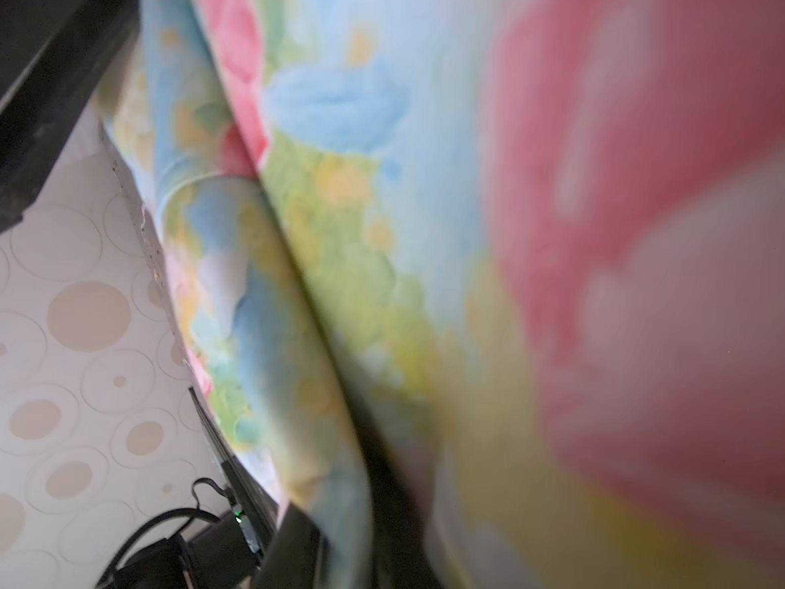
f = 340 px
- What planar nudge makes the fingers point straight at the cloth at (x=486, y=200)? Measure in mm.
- right by 17 millimetres, then up by 78 millimetres
